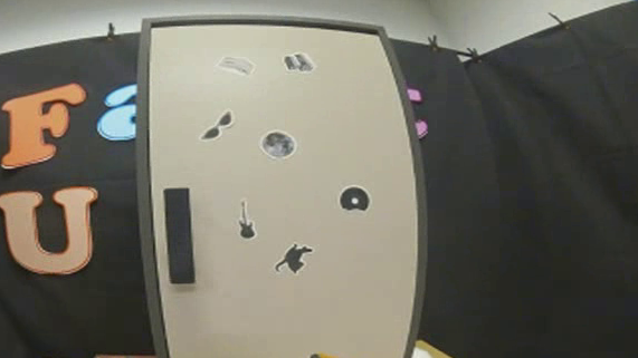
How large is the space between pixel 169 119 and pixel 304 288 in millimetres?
320

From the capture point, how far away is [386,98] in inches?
20.64

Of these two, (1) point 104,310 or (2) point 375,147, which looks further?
(1) point 104,310

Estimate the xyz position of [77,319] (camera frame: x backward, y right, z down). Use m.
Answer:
(-0.698, -0.672, 0.442)

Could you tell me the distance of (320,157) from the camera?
1.556ft

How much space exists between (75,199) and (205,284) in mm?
589

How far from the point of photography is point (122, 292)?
0.76 m

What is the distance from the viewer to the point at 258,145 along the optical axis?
1.473 ft

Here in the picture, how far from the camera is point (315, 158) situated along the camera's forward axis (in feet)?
1.55

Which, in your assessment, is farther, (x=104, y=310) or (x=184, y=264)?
(x=104, y=310)

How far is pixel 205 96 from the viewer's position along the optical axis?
436 mm

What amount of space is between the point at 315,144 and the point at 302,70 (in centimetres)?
13.3

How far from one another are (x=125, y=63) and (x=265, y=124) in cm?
71.0

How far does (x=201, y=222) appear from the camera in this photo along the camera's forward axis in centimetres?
41.2

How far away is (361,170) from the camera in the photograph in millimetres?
492

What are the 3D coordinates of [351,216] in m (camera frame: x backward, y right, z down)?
(-0.478, 0.047, 0.059)

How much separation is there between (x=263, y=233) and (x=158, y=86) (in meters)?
0.28

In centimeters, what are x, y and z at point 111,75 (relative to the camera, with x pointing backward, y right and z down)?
(-82.5, -57.2, -39.1)

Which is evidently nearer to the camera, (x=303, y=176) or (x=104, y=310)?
(x=303, y=176)

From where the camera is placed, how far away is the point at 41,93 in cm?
72.5

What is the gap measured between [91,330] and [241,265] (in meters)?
0.70
